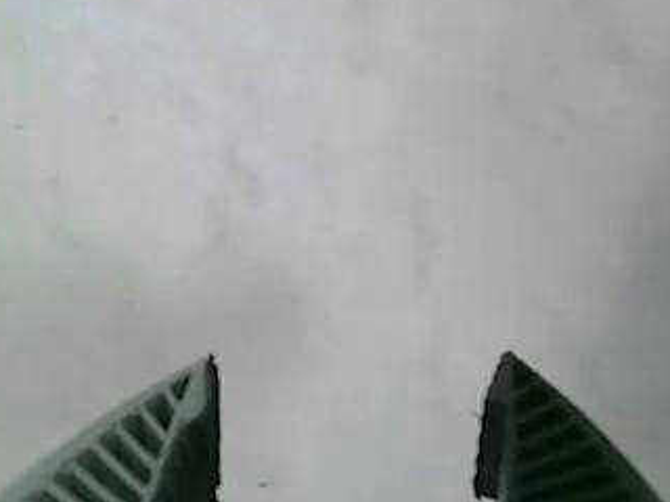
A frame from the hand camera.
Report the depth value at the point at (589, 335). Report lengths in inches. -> I'd say 7 in.
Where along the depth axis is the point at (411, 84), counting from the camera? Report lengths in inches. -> I'd estimate 7 in.
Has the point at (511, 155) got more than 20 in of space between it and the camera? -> No.
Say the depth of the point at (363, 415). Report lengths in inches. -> 7 in from the camera.
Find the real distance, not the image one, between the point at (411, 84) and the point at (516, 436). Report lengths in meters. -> 0.08 m or so.
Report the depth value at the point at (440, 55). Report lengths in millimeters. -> Looks like 173 mm.
